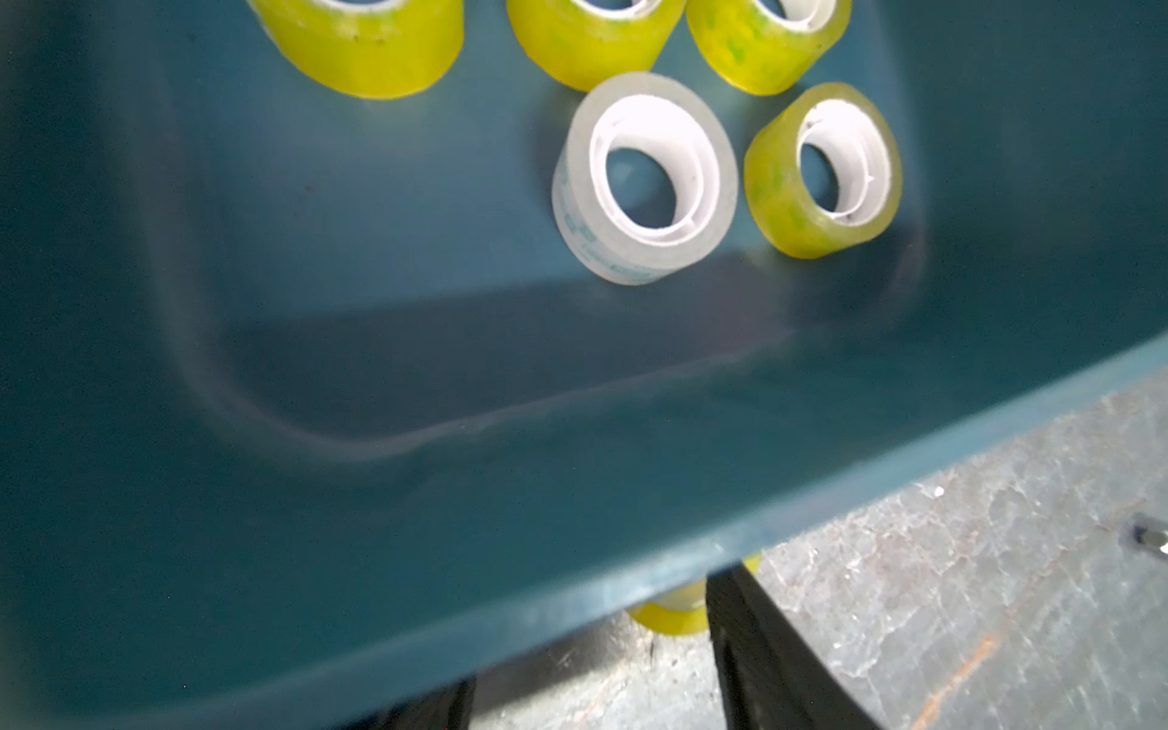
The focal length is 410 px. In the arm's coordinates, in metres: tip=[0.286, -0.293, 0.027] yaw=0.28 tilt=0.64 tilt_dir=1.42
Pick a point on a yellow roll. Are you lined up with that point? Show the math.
Yellow roll: pixel (581, 41)
Where the gripper would land if lowered vertically: (574, 562)
Gap right in the image ≈ -0.002 m
Gap up in the image ≈ 0.126 m
Image right, in the arm's axes = (cos(yaw), sin(yaw)) = (cos(0.28), sin(0.28)) = (0.961, 0.276)
Image up, in the arm's axes = (-sin(yaw), cos(yaw)) = (-0.276, 0.961)
Move = gap right × image right + gap up × image up = -0.002 × (0.961, 0.276) + 0.126 × (-0.276, 0.961) = (-0.037, 0.121) m
Goal = tip + move = (0.286, -0.293) + (-0.037, 0.121) = (0.249, -0.172) m
Length of the move = √((-0.037)² + 0.121²) = 0.127 m
Lined up (within 0.02 m)? 0.127 ≥ 0.02, so no
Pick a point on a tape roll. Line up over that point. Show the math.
Tape roll: pixel (642, 112)
Where the gripper would land if lowered vertically: (574, 562)
Gap right in the image ≈ 0.014 m
Gap up in the image ≈ 0.109 m
Image right, in the arm's axes = (cos(yaw), sin(yaw)) = (cos(0.28), sin(0.28)) = (0.961, 0.276)
Image up, in the arm's axes = (-sin(yaw), cos(yaw)) = (-0.276, 0.961)
Move = gap right × image right + gap up × image up = 0.014 × (0.961, 0.276) + 0.109 × (-0.276, 0.961) = (-0.017, 0.109) m
Goal = tip + move = (0.286, -0.293) + (-0.017, 0.109) = (0.269, -0.184) m
Length of the move = √((-0.017)² + 0.109²) = 0.110 m
Lined up already (within 0.02 m)? 0.110 ≥ 0.02, so no
